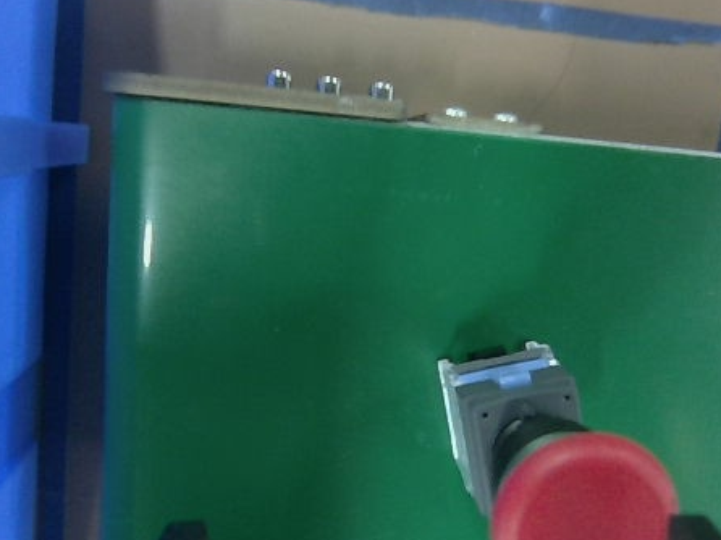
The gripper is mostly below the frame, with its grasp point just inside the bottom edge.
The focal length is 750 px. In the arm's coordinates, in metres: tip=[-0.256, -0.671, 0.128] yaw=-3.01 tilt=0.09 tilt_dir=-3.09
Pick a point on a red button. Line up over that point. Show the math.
Red button: pixel (586, 508)
Where the gripper would land: (400, 446)
Gap right in the picture ≈ 0.035 m
Gap up in the picture ≈ 0.002 m
Picture right, in the arm's axes = (cos(yaw), sin(yaw)) = (cos(-3.01), sin(-3.01)) = (-0.991, -0.131)
Picture up, in the arm's axes = (-sin(yaw), cos(yaw)) = (0.131, -0.991)
Move = gap right × picture right + gap up × picture up = 0.035 × (-0.991, -0.131) + 0.002 × (0.131, -0.991) = (-0.034, -0.007) m
Target = tip + move = (-0.256, -0.671) + (-0.034, -0.007) = (-0.290, -0.678) m
Distance to move = √((-0.034)² + (-0.007)²) = 0.035 m
Lined up already (within 0.02 m)? 0.035 ≥ 0.02, so no
